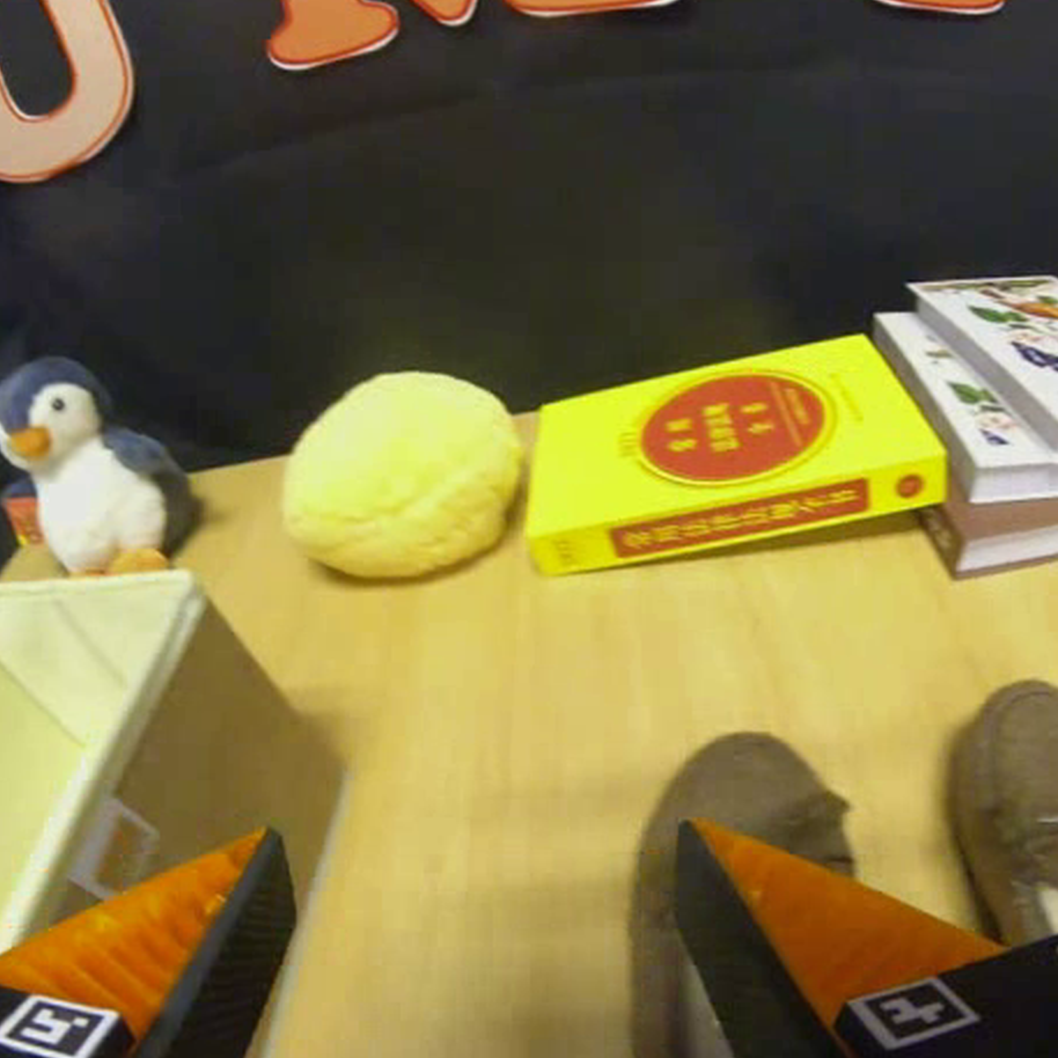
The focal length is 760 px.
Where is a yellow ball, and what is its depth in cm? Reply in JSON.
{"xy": [401, 473], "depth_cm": 46.3}
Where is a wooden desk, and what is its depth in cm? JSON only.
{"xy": [480, 711], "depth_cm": 41.3}
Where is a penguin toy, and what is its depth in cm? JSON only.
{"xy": [86, 468], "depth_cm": 54.5}
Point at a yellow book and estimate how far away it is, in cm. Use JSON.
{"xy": [730, 452], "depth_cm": 46.6}
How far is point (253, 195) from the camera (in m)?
0.622
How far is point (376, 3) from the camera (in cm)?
47.3
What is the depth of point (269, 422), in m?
0.806
